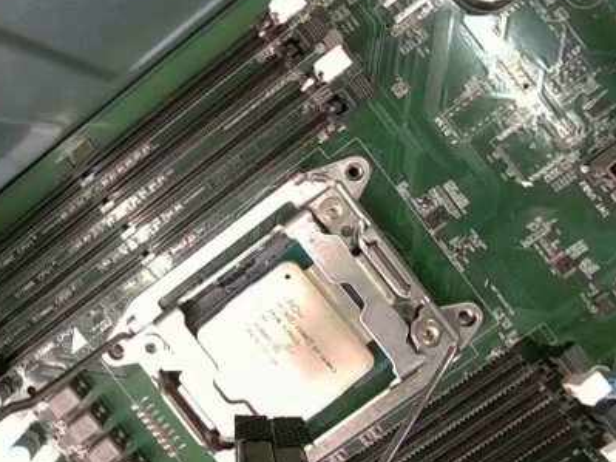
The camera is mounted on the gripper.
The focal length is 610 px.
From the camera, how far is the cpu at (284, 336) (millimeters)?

It's 183 millimeters away.

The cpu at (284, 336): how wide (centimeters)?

I'd estimate 4.2 centimeters.

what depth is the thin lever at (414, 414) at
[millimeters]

It's roughly 173 millimeters from the lens.

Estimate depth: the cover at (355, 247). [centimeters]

It's roughly 18.2 centimeters from the lens.

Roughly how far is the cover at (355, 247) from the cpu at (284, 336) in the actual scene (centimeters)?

Around 3.4 centimeters, point to point.

